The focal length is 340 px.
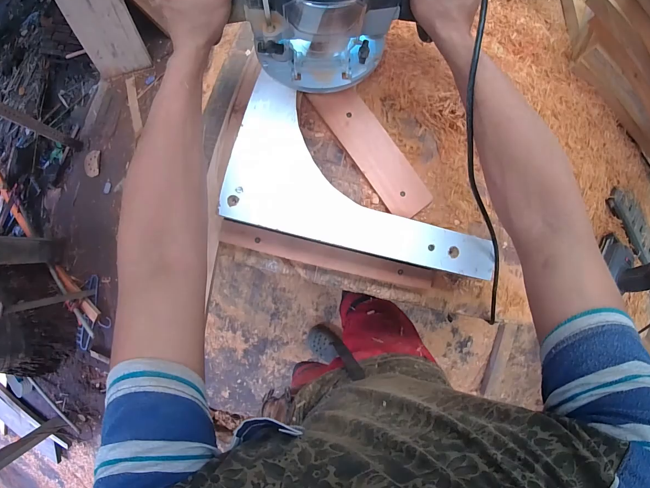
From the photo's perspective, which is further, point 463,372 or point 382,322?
point 463,372

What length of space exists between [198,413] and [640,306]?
31.51 inches

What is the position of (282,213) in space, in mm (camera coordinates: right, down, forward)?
(-51, -36, 401)

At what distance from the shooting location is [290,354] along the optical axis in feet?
4.34

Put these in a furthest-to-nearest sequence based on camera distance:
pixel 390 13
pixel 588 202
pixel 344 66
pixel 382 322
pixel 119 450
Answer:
pixel 382 322
pixel 588 202
pixel 344 66
pixel 390 13
pixel 119 450

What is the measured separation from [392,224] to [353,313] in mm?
404

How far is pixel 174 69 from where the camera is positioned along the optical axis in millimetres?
282

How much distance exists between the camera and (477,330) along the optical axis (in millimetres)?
1351

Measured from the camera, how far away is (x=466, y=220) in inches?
18.49

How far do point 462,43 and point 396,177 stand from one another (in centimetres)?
20.7

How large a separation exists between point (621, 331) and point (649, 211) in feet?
2.01

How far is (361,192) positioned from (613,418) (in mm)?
400

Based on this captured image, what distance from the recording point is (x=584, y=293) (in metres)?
0.20

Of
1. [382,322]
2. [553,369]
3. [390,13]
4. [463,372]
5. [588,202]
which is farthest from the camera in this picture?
[463,372]

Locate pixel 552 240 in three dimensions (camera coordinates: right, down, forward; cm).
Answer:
(18.9, -0.2, 23.7)

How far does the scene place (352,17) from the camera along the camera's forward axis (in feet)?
1.00

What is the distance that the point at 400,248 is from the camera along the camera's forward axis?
0.40 m

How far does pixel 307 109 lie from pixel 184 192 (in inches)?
10.12

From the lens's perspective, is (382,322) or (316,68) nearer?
(316,68)

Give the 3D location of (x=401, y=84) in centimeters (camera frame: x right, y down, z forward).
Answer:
(11.3, -23.8, 46.0)

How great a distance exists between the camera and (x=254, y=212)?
1.311ft

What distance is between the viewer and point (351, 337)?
709 millimetres

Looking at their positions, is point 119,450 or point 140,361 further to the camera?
point 140,361
